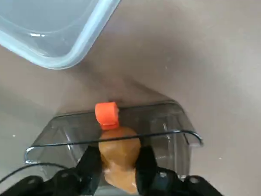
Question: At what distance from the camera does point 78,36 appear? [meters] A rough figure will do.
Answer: 0.12 meters

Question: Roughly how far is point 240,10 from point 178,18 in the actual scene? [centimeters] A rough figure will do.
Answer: 4 centimeters

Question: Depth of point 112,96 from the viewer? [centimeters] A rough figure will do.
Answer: 15 centimeters

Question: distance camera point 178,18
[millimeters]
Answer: 115 millimeters

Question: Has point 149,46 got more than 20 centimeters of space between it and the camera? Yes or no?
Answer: no

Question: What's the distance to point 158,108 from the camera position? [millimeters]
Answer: 151 millimeters

